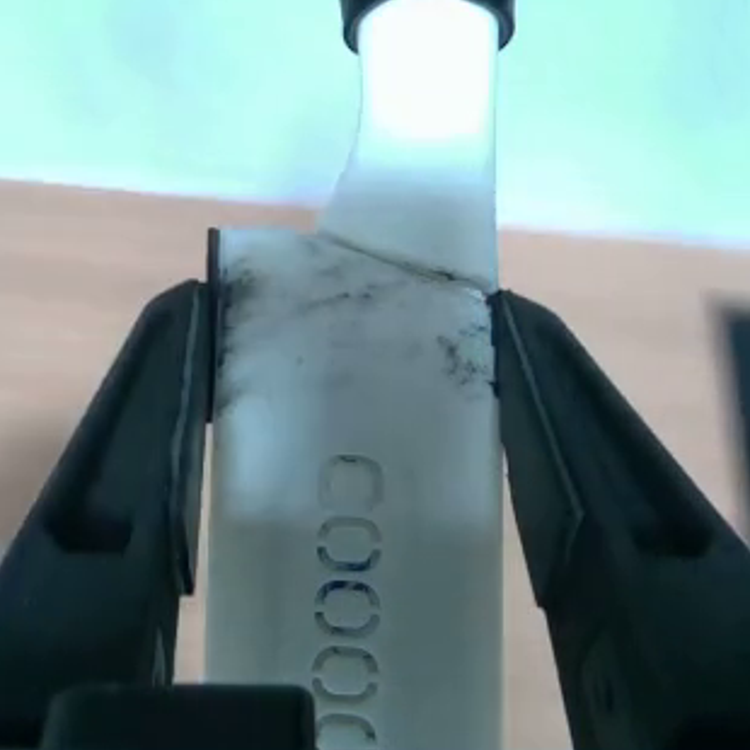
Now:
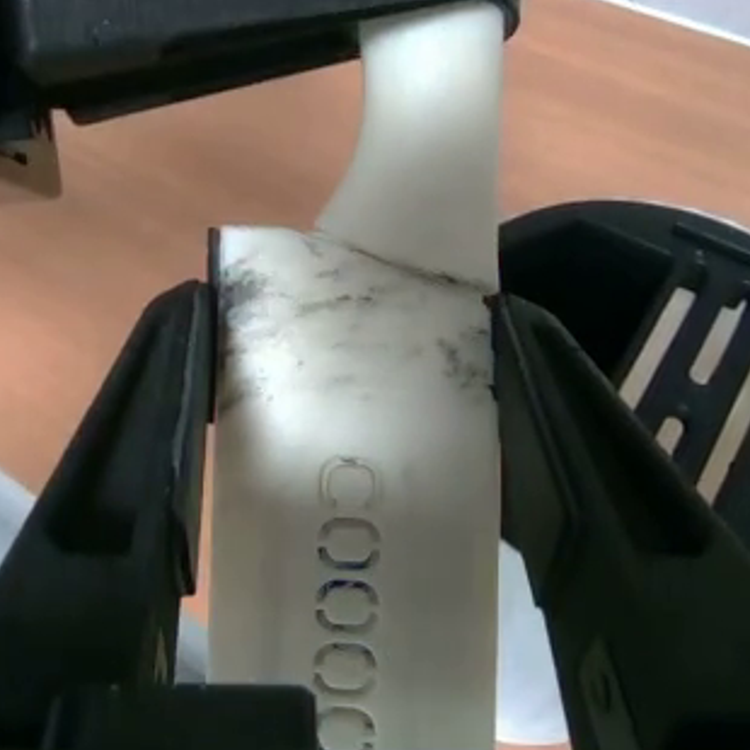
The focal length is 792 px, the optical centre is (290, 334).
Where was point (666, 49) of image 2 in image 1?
[159, 220]
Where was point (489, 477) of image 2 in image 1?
moved
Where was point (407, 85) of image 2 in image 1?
moved
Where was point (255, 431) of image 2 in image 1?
moved
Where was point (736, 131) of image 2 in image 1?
hidden
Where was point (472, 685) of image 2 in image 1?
moved
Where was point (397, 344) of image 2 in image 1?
moved
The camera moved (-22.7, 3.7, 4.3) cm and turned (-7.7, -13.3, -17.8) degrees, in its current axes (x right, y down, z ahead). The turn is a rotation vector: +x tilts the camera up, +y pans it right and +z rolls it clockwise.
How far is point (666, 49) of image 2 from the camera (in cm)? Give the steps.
Same point in image 1: (159, 220)
Lens distortion: small
With the camera's turn undone = (159, 220) rotated by (7.7, 13.3, 17.8) degrees = (399, 104)
Shift in x = 399 - 666 = -267 px
Pixels from centre = 399 - 290 = 109 px
Depth = (focal length × move right - pixels from centre × move ahead) / shift = (792 × (-22.7) - 109 × 4.3) / (-267) = (-17978.4 - 468.7) / (-267) = -18447.1 / (-267) = 69.1 cm
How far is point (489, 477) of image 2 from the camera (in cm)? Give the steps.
Same point in image 1: it moved, so can't triangulate
Depth ≈ 11.8 cm
